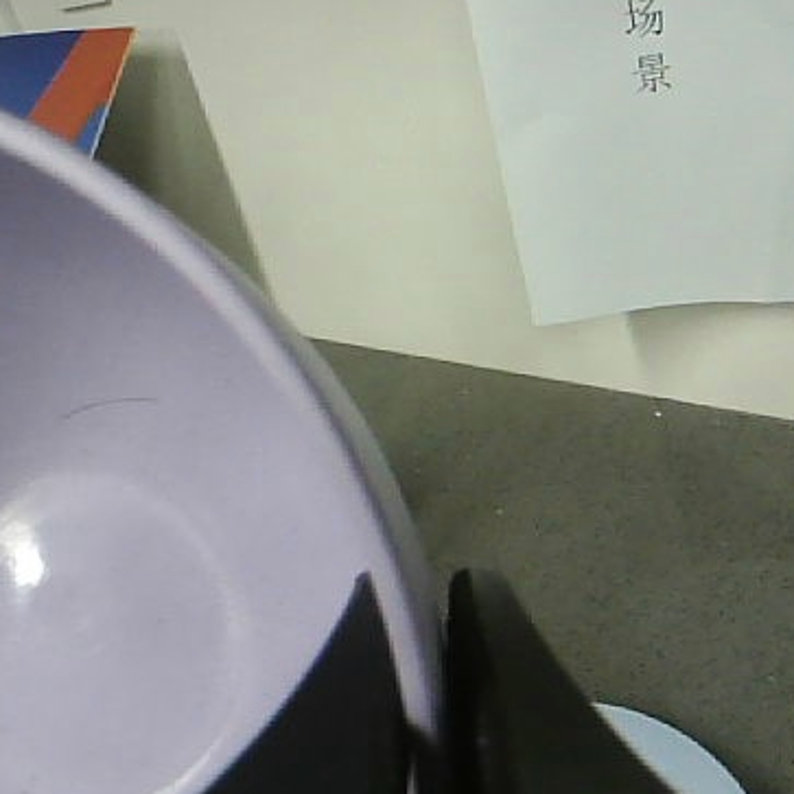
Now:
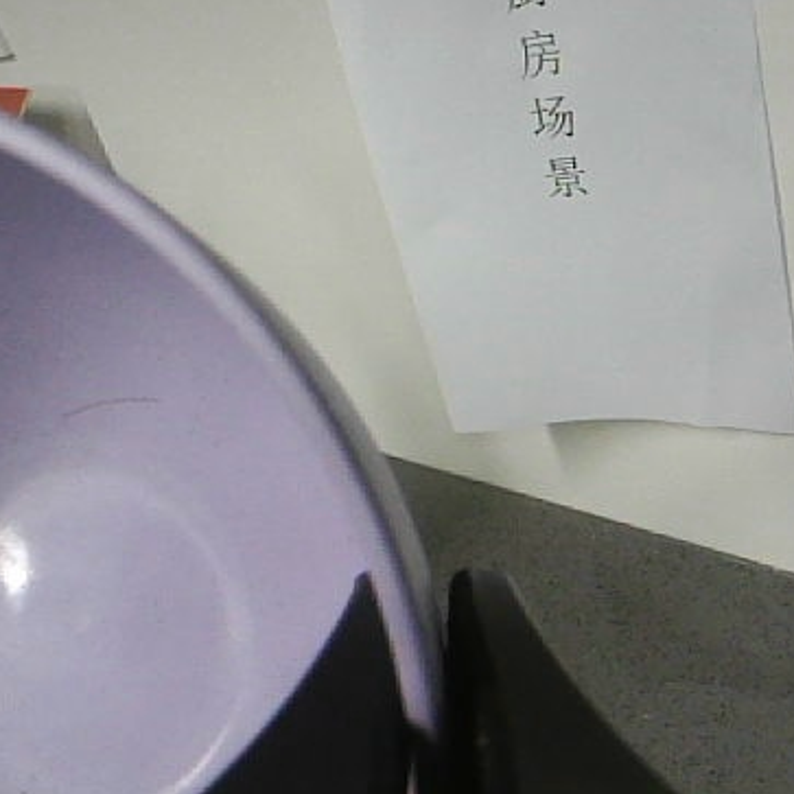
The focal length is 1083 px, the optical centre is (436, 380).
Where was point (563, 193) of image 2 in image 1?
[649, 88]
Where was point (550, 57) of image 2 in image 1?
out of view
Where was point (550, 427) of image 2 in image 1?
[626, 314]
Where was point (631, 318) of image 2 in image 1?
[706, 203]
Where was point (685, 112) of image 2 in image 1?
[766, 6]
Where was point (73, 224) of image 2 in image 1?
moved
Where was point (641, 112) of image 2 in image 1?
[726, 8]
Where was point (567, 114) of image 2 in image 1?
[657, 14]
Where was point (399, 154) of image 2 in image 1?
[501, 59]
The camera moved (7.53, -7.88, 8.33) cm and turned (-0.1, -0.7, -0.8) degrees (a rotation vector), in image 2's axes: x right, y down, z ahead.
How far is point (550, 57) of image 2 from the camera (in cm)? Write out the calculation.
Same point in image 1: out of view, so can't triangulate
Depth ≈ 53.7 cm
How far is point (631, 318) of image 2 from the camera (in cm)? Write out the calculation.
Same point in image 1: (706, 203)
Lens distortion: small
Corrected for the turn = (706, 203) rotated by (0.1, 0.7, 0.8) degrees = (723, 204)
Shift in y = 204 − 318 = -114 px
Pixels from centre = 204 − 380 = -176 px
Depth = (focal length × move down − pixels from centre × move ahead) ÷ shift = (1083 × (-7.88) − (-176) × 8.33) ÷ (-114) = (-8534.04 − (-1466.08)) ÷ (-114) = -7067.96 ÷ (-114) = 62.0 cm
